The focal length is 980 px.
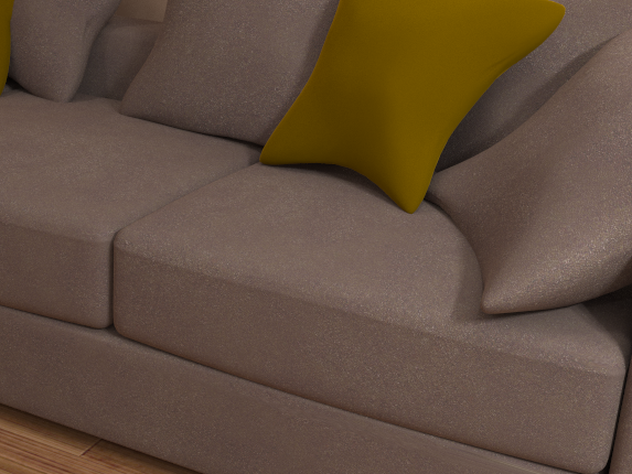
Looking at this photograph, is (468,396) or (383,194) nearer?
(468,396)

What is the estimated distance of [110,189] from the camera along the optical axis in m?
2.18

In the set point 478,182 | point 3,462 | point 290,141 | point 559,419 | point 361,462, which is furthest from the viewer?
point 290,141

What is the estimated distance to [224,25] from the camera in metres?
2.58

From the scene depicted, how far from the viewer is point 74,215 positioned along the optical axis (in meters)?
2.04

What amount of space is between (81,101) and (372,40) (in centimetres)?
112

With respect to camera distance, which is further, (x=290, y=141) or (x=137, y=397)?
(x=290, y=141)

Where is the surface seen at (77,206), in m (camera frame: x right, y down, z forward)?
(-0.51, -0.06, 2.08)

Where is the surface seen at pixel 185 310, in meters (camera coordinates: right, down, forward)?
(-0.26, 0.14, 1.95)

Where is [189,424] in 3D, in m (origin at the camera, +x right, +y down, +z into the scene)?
(-0.26, 0.39, 2.04)

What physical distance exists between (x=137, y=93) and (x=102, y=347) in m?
0.94

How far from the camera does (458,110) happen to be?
6.98 ft

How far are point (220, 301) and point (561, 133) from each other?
28.5 inches

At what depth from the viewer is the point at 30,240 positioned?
6.78ft

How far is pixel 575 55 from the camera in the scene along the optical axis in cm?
221

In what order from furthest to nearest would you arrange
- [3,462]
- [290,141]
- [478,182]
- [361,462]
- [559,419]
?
[290,141], [3,462], [478,182], [361,462], [559,419]

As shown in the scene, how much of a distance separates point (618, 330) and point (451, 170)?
0.57 metres

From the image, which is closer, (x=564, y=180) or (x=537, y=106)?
(x=564, y=180)

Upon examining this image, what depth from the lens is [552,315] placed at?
68.7 inches

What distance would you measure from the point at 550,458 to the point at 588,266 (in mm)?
355

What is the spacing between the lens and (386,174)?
7.03 ft

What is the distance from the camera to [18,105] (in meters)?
2.82

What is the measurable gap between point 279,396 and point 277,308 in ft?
0.63
